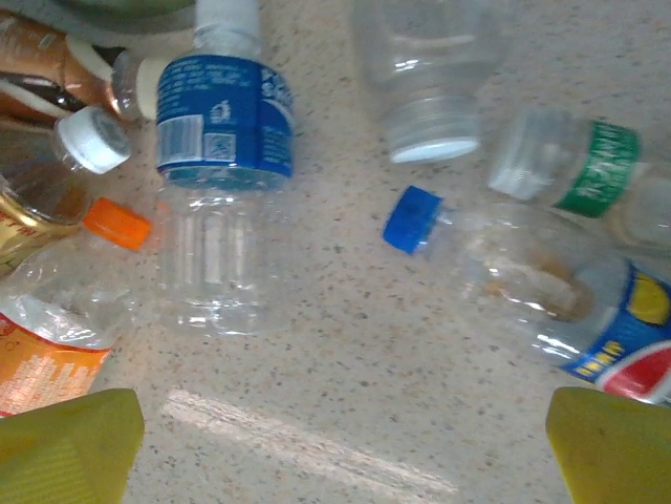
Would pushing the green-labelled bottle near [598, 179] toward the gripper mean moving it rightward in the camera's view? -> no
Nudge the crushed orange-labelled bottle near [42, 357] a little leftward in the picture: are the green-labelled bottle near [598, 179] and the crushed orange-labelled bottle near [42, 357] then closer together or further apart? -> further apart
